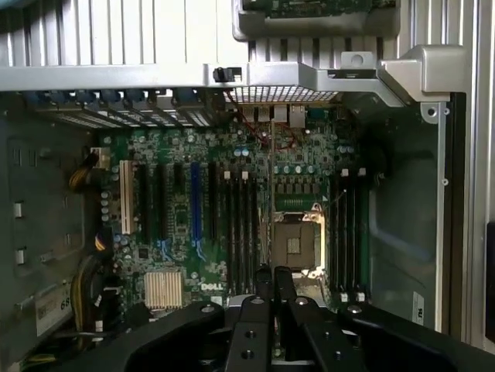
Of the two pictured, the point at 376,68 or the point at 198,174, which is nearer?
the point at 376,68

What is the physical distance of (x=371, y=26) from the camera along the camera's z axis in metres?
0.364

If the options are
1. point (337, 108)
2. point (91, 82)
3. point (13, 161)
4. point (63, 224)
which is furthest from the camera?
point (337, 108)

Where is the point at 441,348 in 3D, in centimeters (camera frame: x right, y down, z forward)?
(5.1, 4.2, 7.9)

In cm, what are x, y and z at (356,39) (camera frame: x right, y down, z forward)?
(13.8, -18.8, 37.8)

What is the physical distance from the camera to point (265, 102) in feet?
1.071

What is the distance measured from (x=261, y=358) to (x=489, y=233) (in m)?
0.439

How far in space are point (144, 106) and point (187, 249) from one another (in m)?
0.182

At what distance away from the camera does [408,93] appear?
0.716ft

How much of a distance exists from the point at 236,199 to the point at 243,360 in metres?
0.294

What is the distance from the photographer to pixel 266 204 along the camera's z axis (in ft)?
1.208

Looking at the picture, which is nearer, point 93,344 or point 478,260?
point 93,344

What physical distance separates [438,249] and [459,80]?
12.2 cm

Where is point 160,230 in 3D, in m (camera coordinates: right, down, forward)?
(-0.104, 0.049, 0.365)

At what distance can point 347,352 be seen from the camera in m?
0.076

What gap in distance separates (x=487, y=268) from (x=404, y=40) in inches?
12.27

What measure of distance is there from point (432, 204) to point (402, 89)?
92mm

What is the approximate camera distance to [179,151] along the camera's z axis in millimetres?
366

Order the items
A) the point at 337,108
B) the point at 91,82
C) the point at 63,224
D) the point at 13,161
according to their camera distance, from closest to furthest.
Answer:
1. the point at 91,82
2. the point at 13,161
3. the point at 63,224
4. the point at 337,108

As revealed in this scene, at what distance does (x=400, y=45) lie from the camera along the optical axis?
1.238ft

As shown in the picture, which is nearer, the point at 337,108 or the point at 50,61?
the point at 337,108

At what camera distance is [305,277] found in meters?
0.369

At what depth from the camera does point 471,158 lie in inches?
15.11
